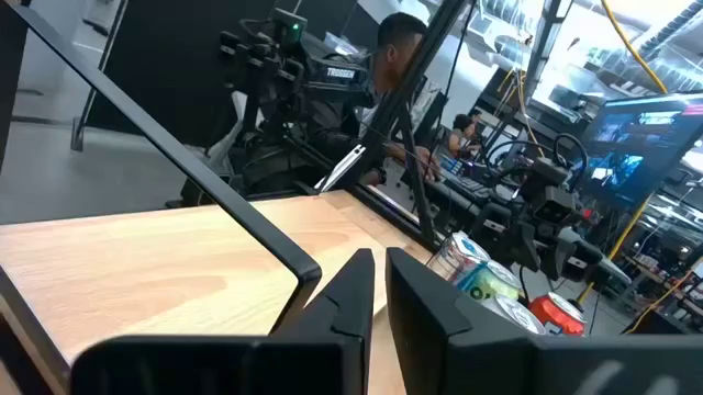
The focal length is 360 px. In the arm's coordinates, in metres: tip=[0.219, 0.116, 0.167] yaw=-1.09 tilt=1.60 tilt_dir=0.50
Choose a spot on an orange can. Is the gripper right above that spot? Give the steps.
Orange can: at (555, 312)
Going straight down, the gripper lands: below the image
Error right in the image ≈ 0.327 m
Error up in the image ≈ 0.279 m
Image right, in the arm's axes = (cos(yaw), sin(yaw)) = (cos(-1.09), sin(-1.09)) = (0.462, -0.887)
Image up, in the arm's axes = (-sin(yaw), cos(yaw)) = (0.887, 0.462)
Move = error right × image right + error up × image up = 0.327 × (0.462, -0.887) + 0.279 × (0.887, 0.462) = (0.399, -0.161) m
Target = tip + move = (0.219, 0.116) + (0.399, -0.161) = (0.618, -0.045) m
Distance to move = √(0.399² + (-0.161)²) = 0.430 m
Lined up (within 0.02 m)? 0.430 ≥ 0.02, so no
